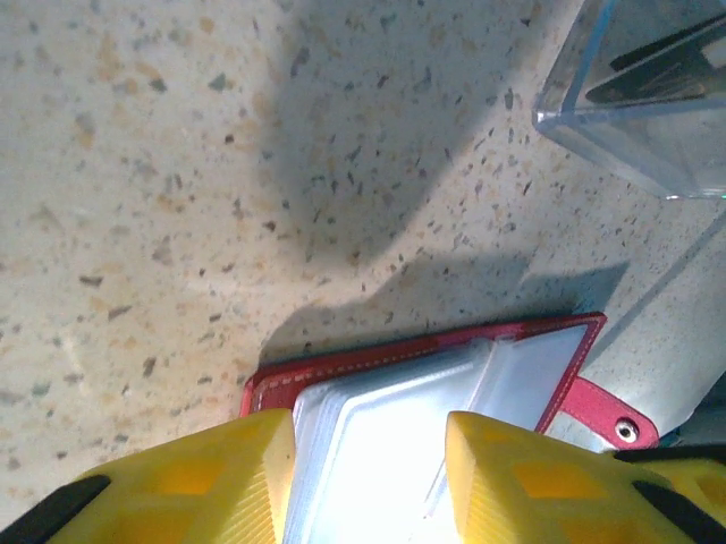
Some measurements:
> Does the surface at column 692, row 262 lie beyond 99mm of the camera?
yes
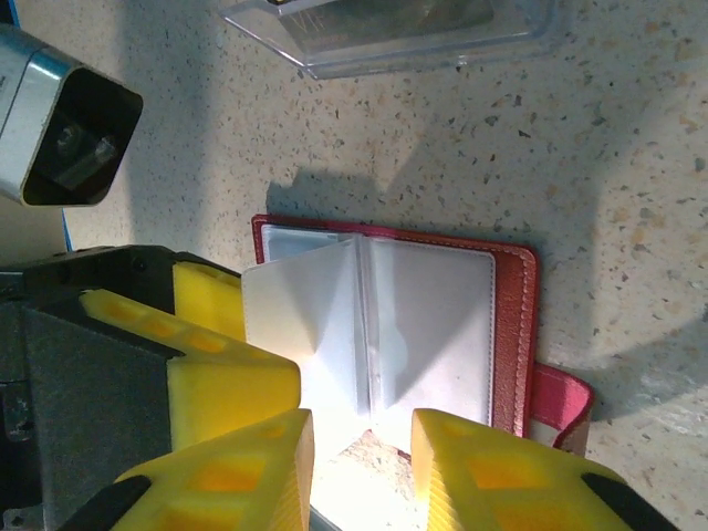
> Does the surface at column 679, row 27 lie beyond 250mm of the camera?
no
